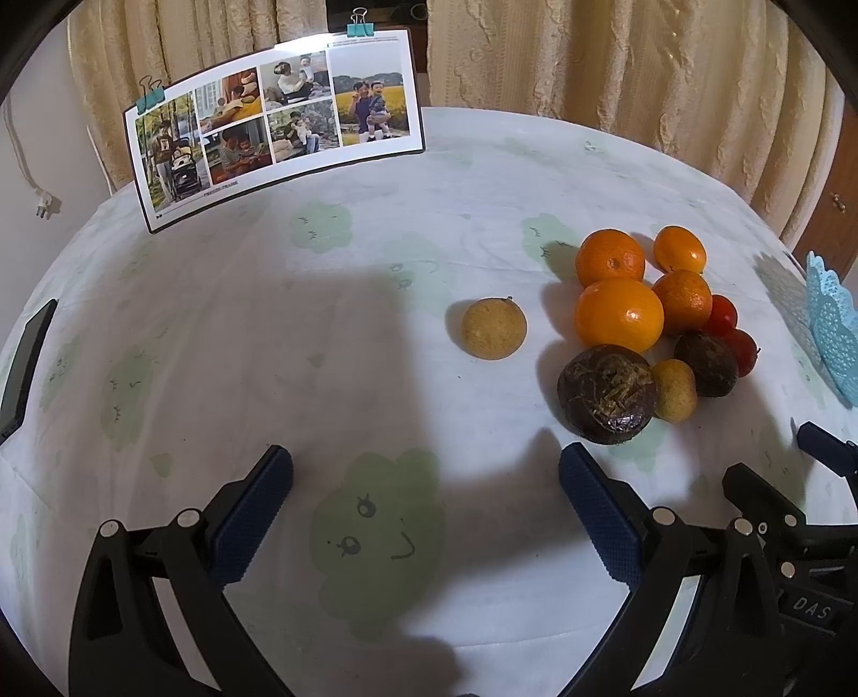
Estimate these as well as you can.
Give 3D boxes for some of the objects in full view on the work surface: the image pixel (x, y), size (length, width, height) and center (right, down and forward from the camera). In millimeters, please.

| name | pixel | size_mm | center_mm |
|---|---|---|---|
| round yellow-brown fruit | [492, 328] | [25, 19, 21] | [26, -6, 136] |

